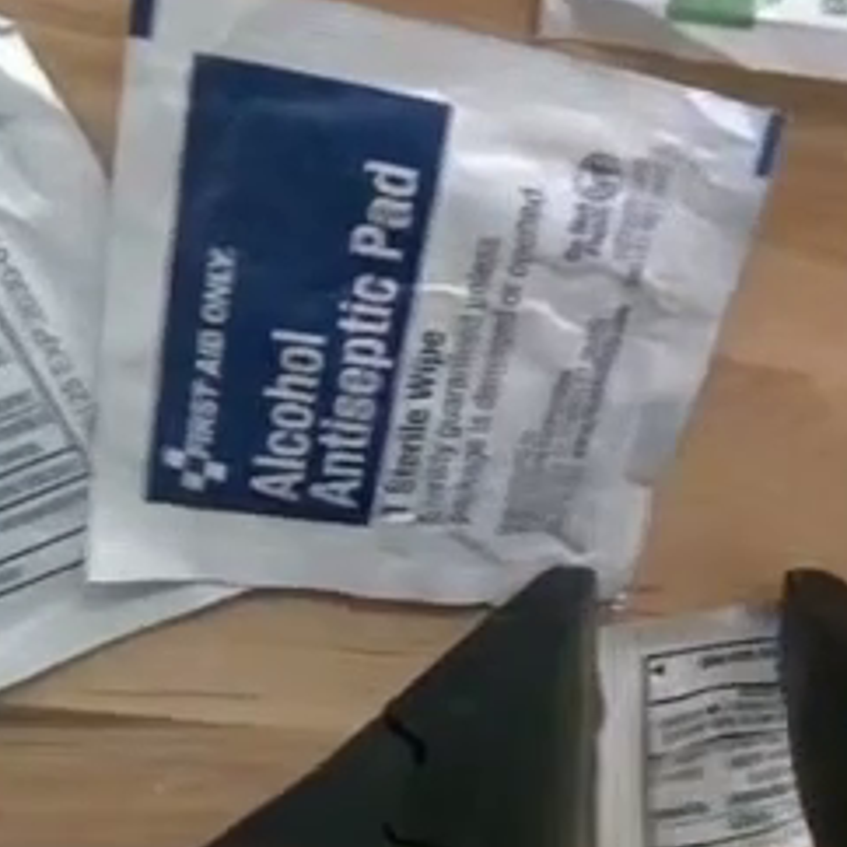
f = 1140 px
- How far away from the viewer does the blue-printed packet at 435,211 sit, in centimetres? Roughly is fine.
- 9 cm
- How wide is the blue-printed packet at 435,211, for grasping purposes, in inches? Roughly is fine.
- 2 in
